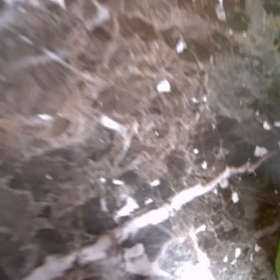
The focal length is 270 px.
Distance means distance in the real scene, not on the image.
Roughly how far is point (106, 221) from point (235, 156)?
0.223ft

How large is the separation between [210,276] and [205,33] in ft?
0.350

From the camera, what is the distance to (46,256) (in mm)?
99

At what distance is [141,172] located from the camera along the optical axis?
0.374ft

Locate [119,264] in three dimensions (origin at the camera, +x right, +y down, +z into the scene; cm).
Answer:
(-0.8, 4.7, 10.6)

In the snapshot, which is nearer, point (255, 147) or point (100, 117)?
point (100, 117)

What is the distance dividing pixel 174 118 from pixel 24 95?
0.194 feet

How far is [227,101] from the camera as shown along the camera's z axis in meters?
0.132

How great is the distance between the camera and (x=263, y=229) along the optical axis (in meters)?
0.131

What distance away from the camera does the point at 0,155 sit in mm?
99

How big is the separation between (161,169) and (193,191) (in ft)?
0.059

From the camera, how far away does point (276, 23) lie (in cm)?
14.9

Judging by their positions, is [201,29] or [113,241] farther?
[201,29]

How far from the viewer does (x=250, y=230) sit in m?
0.128

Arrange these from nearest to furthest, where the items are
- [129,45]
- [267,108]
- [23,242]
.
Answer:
[23,242], [129,45], [267,108]

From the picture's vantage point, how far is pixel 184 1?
0.131 metres

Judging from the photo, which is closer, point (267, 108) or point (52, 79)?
point (52, 79)

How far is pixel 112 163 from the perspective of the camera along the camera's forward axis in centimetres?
11.1

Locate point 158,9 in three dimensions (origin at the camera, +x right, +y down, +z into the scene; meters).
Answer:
(0.009, -0.053, 0.126)

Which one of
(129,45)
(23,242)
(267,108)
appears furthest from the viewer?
(267,108)

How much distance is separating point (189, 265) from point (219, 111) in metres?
0.068

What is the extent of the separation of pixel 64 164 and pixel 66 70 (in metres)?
0.033

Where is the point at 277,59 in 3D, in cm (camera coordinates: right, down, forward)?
(7.5, -4.1, 14.6)
